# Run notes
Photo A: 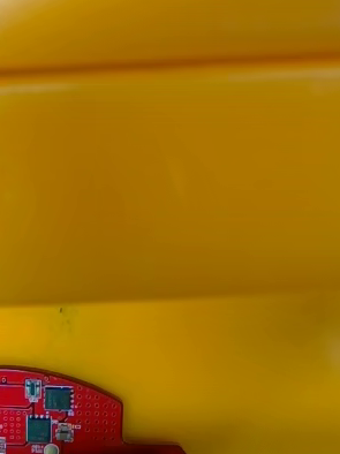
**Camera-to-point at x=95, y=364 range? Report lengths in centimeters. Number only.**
10.0

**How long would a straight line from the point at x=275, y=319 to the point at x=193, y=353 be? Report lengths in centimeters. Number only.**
2.0

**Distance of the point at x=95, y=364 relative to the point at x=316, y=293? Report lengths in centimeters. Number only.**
5.1

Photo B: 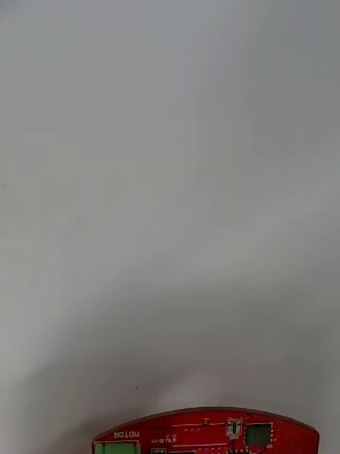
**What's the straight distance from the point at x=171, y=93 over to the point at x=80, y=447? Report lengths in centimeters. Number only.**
9.7

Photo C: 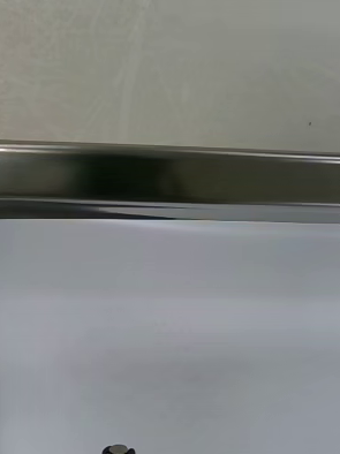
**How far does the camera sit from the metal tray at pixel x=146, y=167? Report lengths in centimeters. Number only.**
9.9

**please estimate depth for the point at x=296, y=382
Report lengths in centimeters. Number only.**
15.8

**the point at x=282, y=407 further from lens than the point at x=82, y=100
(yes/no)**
yes

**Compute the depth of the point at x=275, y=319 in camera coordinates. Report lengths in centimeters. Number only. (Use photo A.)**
10.1

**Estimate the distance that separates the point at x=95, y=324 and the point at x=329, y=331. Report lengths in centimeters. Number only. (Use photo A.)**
5.2

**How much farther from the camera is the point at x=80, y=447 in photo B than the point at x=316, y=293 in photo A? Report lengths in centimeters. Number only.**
2.0

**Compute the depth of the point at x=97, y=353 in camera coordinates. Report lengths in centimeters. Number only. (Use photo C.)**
14.2

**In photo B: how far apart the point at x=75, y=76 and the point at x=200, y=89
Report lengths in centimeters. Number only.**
2.9

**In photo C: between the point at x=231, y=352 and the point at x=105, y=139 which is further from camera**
point at x=231, y=352

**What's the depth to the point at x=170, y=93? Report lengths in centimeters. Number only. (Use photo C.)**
12.6

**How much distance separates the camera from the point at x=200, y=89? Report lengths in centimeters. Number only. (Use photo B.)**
10.9

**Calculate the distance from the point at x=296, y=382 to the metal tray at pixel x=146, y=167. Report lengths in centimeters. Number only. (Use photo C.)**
10.2

